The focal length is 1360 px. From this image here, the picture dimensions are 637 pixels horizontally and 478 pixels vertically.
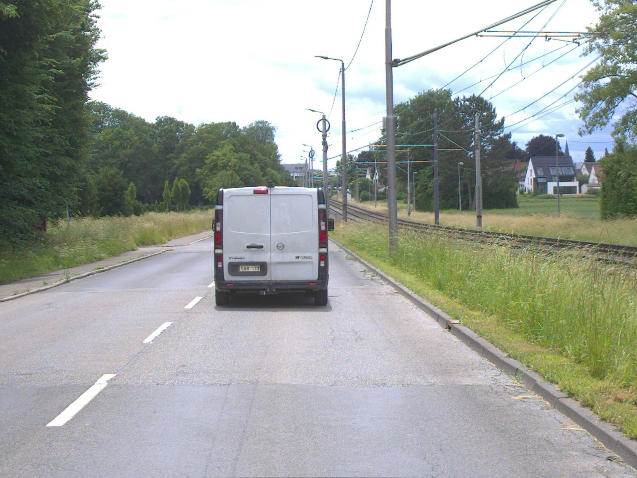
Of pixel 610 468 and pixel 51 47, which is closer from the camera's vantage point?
pixel 610 468

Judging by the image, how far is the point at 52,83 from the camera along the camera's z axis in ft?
141

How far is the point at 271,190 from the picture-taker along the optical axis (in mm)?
21068

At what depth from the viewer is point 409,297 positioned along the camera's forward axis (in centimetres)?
2449

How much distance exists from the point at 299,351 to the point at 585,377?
159 inches

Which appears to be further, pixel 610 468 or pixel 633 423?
pixel 633 423

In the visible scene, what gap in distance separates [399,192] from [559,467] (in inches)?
1093

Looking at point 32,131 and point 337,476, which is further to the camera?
point 32,131

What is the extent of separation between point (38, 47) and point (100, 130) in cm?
1403

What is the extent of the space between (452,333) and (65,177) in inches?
1398

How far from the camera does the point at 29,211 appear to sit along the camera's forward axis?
40.8 m

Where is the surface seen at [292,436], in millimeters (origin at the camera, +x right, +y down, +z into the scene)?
(-181, 1333, 9274)

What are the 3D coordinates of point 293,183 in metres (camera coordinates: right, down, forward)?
(-0.39, -0.85, 21.29)

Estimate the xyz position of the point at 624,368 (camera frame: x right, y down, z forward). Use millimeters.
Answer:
(2614, 1094, 11668)

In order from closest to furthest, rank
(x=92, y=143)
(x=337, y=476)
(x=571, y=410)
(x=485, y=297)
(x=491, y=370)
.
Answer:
(x=337, y=476), (x=571, y=410), (x=491, y=370), (x=485, y=297), (x=92, y=143)

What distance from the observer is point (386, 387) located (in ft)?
39.7

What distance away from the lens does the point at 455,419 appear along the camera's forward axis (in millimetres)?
10215

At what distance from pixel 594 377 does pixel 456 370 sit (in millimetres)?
1917

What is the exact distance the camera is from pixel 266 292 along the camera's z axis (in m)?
20.9

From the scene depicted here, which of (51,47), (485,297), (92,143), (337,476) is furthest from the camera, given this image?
(92,143)

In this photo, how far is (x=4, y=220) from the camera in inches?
1652

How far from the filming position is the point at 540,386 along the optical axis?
1172cm

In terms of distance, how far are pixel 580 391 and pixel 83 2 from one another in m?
41.1
